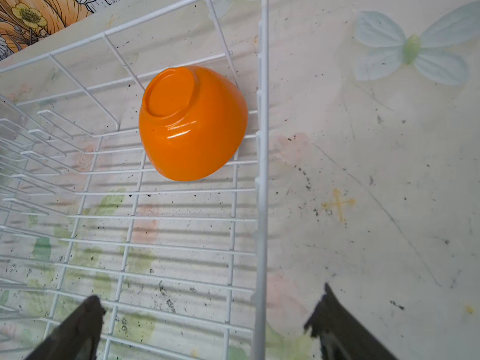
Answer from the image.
How wide does the hand have to open to take the orange bowl seen at x=194, y=112? (Unit: millimetres) Just the number.

101

Guess how far the orange bowl seen at x=194, y=112 is from the lens. (Unit: millimetres) Just the number.

218

